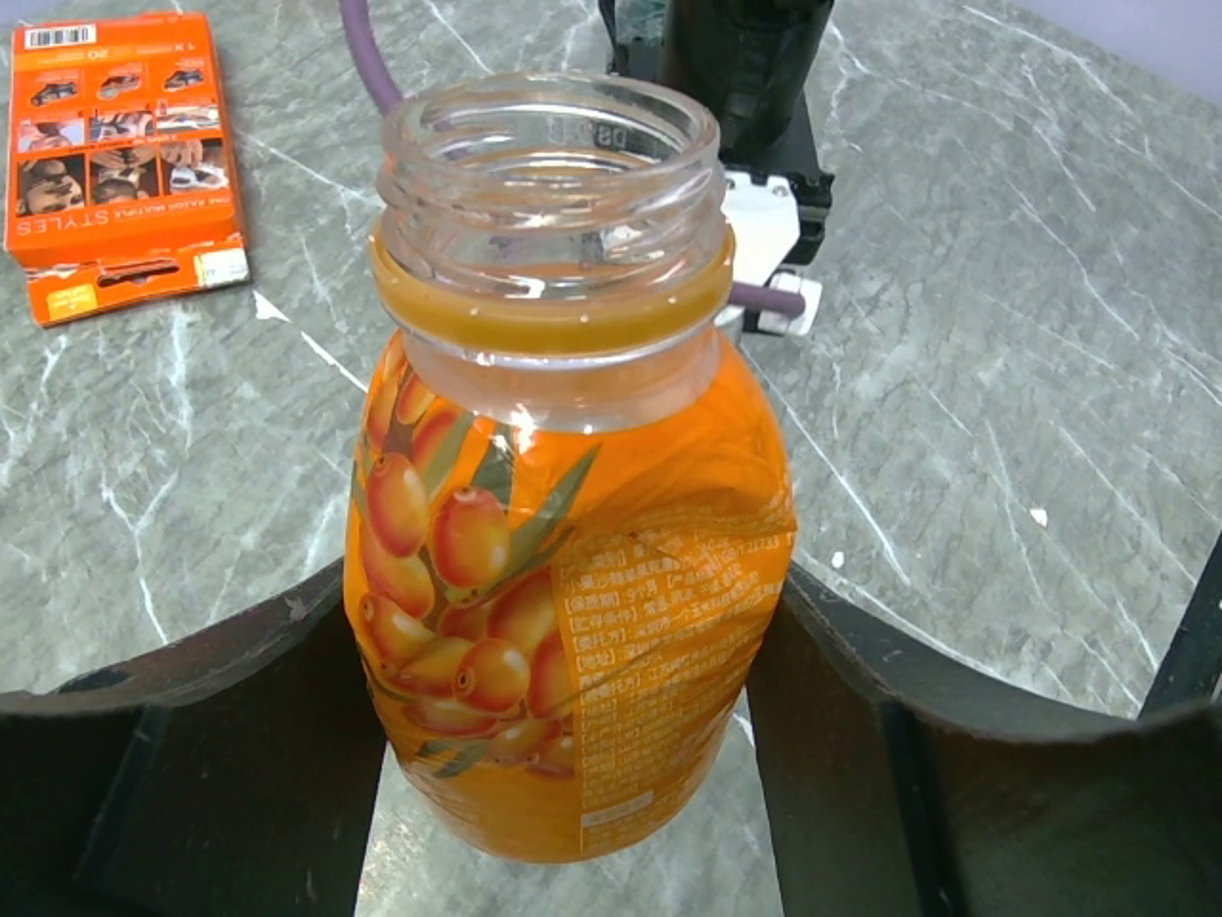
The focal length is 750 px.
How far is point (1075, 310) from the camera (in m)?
0.423
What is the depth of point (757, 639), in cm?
11.3
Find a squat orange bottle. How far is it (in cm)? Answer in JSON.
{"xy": [564, 574], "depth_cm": 8.7}
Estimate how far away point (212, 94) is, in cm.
40.1
